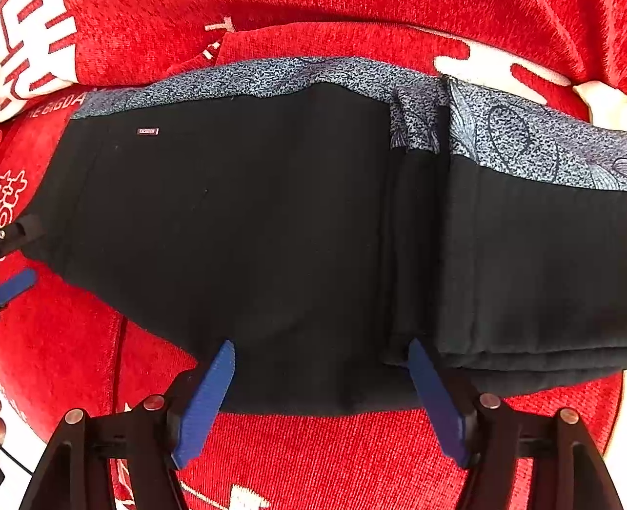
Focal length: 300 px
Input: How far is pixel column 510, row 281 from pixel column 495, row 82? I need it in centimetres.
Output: ~18.3 centimetres
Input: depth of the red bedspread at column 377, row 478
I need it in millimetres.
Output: ~137 millimetres
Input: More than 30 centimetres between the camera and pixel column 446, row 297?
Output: no
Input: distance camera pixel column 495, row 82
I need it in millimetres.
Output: ~187 millimetres
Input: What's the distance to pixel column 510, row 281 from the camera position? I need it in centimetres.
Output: ~11.7 centimetres
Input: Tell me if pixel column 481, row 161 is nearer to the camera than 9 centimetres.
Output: no
